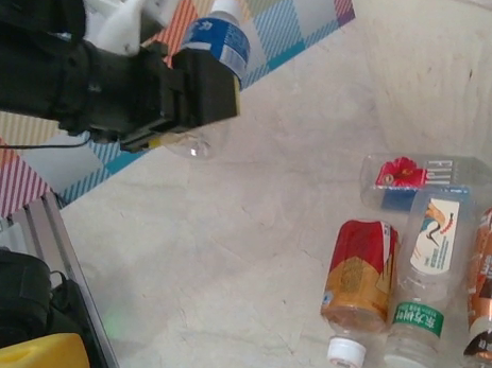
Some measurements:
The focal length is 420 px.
(1) Suppose the planner flips the frame vertically. Which side, left or right, holds the bin at (482, 58)?
Solution: Right
(2) Which side of the frame should the arm head for if it wants to touch the bin at (482, 58): left or right?
Solution: Right
